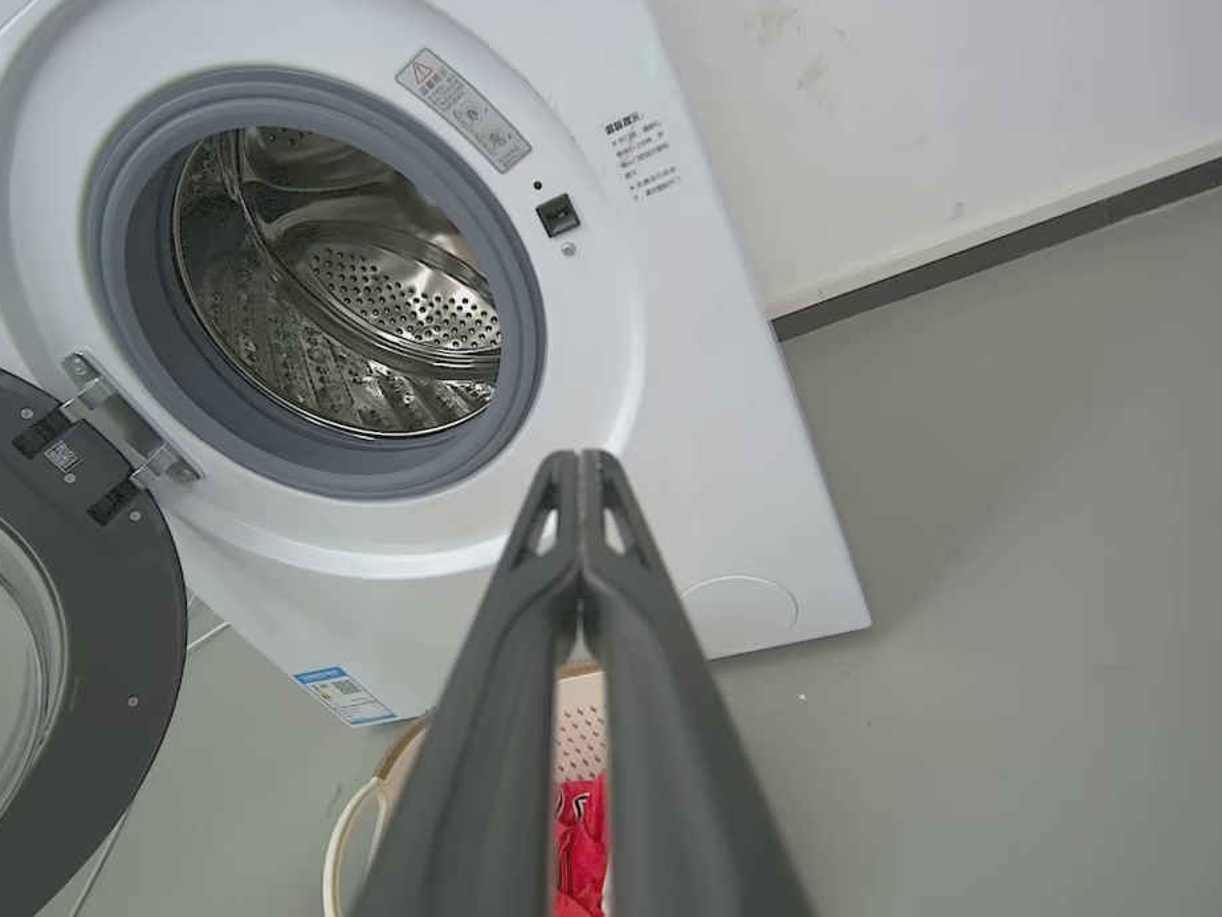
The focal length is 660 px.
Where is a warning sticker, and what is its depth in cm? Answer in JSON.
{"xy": [460, 92], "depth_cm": 38.3}
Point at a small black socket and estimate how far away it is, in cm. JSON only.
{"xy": [555, 215], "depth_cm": 42.1}
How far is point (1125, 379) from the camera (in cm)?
71.9
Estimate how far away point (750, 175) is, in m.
0.940
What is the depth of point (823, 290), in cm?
101.8
